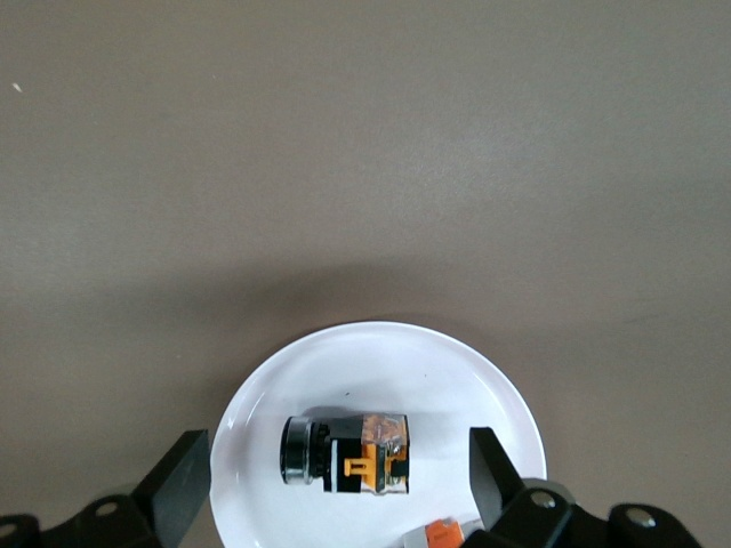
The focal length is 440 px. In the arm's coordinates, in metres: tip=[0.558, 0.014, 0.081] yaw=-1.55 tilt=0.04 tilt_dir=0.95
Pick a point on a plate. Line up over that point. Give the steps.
Plate: pixel (346, 370)
Spot straight below the gripper: (351, 367)
Error right in the image ~ -0.003 m
Error up in the image ~ -0.002 m
Image right, in the arm's axes = (cos(yaw), sin(yaw)) = (cos(-1.55), sin(-1.55)) = (0.021, -1.000)
Image up, in the arm's axes = (-sin(yaw), cos(yaw)) = (1.000, 0.021)
Move = error right * image right + error up * image up = -0.003 * (0.021, -1.000) + (-0.002) * (1.000, 0.021) = (-0.002, 0.003) m
New position = tip + move = (0.558, 0.014) + (-0.002, 0.003) = (0.556, 0.017) m
Distance to move = sqrt((-0.002)**2 + 0.003**2) = 0.004 m
Lined up already (within 0.02 m)? 0.004 < 0.02, so yes
